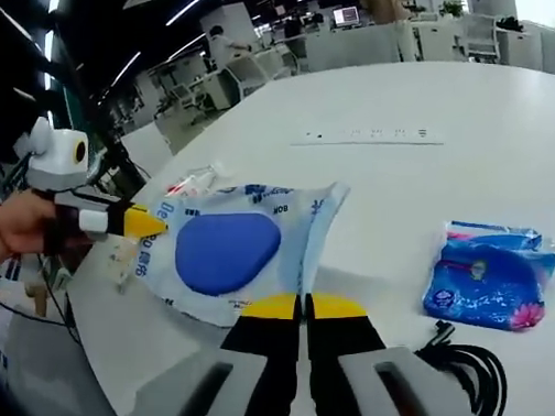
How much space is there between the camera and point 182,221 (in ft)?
0.750

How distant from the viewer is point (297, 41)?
2159 millimetres

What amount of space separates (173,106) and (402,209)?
17.518ft

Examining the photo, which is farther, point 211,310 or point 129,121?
point 129,121

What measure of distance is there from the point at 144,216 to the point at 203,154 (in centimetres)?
42.9

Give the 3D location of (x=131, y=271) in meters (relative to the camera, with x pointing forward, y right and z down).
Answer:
(0.338, -0.257, 0.115)

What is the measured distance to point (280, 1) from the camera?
2329 mm

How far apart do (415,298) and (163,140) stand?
88.69 inches

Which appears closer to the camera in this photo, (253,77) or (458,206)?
(458,206)

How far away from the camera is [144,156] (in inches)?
71.38

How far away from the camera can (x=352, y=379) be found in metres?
0.048

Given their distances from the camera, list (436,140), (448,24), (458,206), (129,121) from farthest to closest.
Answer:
(129,121)
(448,24)
(436,140)
(458,206)

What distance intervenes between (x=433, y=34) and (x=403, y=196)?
2.965 metres

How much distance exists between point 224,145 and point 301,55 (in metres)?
2.360

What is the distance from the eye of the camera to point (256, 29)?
407.2 centimetres

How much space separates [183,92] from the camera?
4.087 meters

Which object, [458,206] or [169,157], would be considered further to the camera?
[169,157]

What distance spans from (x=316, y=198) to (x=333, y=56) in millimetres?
1009

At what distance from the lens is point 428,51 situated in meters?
1.849

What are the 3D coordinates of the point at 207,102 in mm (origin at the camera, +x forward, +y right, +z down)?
(4200, -1454, -2082)

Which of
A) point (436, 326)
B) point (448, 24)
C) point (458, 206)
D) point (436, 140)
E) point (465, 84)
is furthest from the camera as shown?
point (448, 24)

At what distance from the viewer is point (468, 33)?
54.95 inches

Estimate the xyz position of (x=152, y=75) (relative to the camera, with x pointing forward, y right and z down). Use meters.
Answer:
(4.211, -3.028, -2.993)
